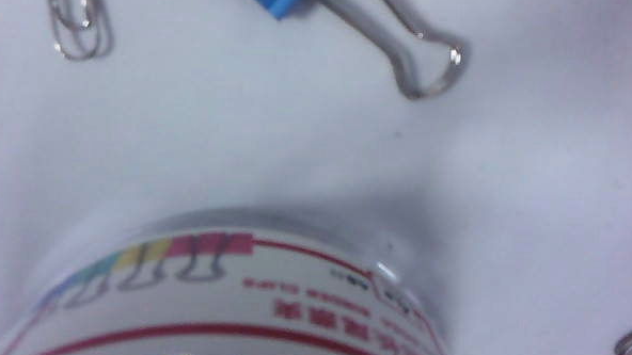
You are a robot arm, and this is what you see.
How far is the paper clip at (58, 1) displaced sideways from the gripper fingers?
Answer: 38 millimetres to the left to line up with the paper clip at (58, 1).
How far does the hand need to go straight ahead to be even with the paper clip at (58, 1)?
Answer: Around 25 millimetres forward.
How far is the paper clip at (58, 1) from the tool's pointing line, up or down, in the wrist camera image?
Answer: Nudge it 57 millimetres up.
